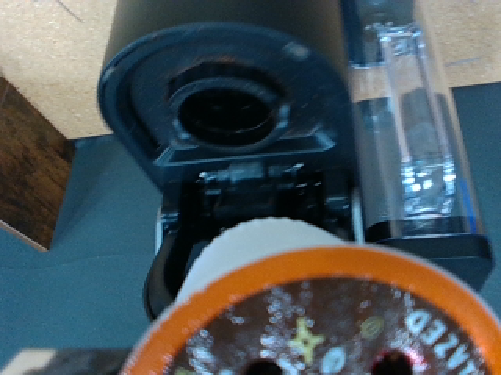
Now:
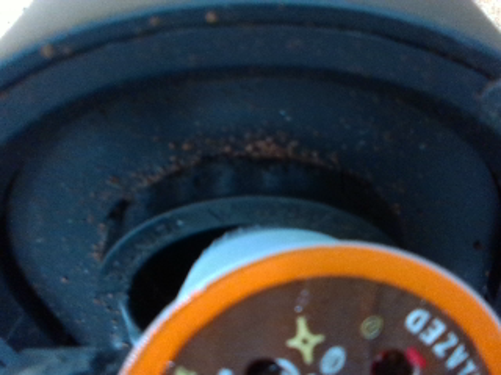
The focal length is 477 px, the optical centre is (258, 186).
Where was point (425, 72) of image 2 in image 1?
[267, 40]
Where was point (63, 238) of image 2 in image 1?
[150, 92]
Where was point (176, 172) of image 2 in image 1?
[192, 67]
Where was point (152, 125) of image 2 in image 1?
[184, 51]
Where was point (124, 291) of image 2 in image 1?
[175, 113]
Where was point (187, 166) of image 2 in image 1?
[196, 65]
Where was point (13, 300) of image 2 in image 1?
[131, 117]
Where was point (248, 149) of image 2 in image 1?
[219, 58]
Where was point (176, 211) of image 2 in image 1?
[194, 82]
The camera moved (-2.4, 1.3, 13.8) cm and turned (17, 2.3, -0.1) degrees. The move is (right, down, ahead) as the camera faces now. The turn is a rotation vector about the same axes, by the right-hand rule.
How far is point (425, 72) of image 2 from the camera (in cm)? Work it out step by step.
In image 1: (267, 40)
Lens distortion: small
Without the rotation = (267, 40) rotated by (-17, -2.3, 0.1) degrees = (248, 186)
Parallax in x = 248 − 425 = -177 px
Pixels from centre = 248 − 258 = -10 px
Depth = (focal length × move right − pixels from centre × move ahead) / parallax = (477 × (-2.4) − (-10) × 13.8) / (-177) = (-1144.8 − (-138)) / (-177) = -1006.8 / (-177) = 5.7 cm
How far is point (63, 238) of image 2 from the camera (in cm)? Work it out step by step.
In image 1: (150, 92)
Lens distortion: small
Without the rotation = (150, 92) rotated by (-17, -2.3, 0.1) degrees = (131, 234)
Parallax in x = 131 − 63 = 68 px
Pixels from centre = 131 − 258 = -127 px
Depth = (focal length × move right − pixels from centre × move ahead) / parallax = (477 × (-2.4) − (-127) × 13.8) / 68 = (-1144.8 − (-1752.6)) / 68 = 607.8 / 68 = 8.9 cm
